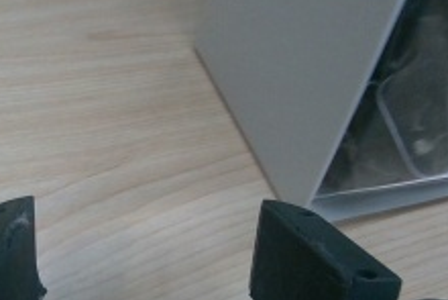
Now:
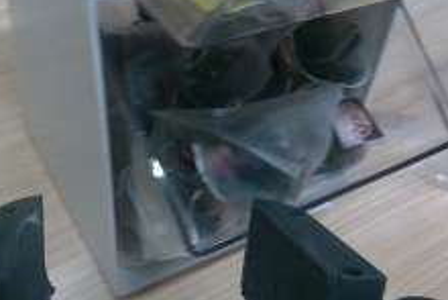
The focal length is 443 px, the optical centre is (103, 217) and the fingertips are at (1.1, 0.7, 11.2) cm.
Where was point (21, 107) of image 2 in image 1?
[186, 24]
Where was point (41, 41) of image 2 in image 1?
out of view
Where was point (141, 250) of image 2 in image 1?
[351, 180]
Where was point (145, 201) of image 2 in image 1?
[403, 115]
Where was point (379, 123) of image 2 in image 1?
out of view
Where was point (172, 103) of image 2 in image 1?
out of view
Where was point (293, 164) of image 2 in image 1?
out of view
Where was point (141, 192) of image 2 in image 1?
[398, 107]
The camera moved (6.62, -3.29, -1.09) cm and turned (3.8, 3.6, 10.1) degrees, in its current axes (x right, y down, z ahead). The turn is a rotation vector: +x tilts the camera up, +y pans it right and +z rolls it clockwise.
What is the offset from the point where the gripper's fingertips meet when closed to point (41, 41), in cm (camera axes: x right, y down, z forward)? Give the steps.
Match in image 1: out of view, so can't triangulate
Depth ≈ 17.8 cm
Right of the camera = (x − centre x) × depth / focal length = (41 − 103) × 17.8 / 443 = -2.5 cm
Down from the camera = (y − centre y) × depth / focal length = (41 − 217) × 17.8 / 443 = -7.1 cm
From the fingertips = (right, down, depth) − fingertips = (-2.5, -7.1, 17.8) − (1.1, 0.7, 11.2) = (-3.6, -7.8, 6.6) cm
Between the fingers? no
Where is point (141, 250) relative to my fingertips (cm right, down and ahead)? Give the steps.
Match in image 1: (351, 180)
Lens distortion: small
Corrected for the turn = (351, 180) rotated by (-3.8, -3.6, -10.1) degrees = (307, 171)
Shift in x = 307 − 141 = 166 px
Pixels from centre = 307 − 103 = 204 px
Depth = (focal length × move right − pixels from centre × move ahead) / shift = (443 × 6.62 − 204 × (-1.09)) / 166 = (2932.66 − (-222.36)) / 166 = 3155.02 / 166 = 19.0 cm
Right of the camera = (x − centre x) × depth / focal length = (141 − 103) × 19.0 / 443 = 1.6 cm
Down from the camera = (y − centre y) × depth / focal length = (250 − 217) × 19.0 / 443 = 1.4 cm
From the fingertips = (right, down, depth) − fingertips = (1.6, 1.4, 19.0) − (1.1, 0.7, 11.2) = (0.5, 0.7, 7.8) cm
Between the fingers? no
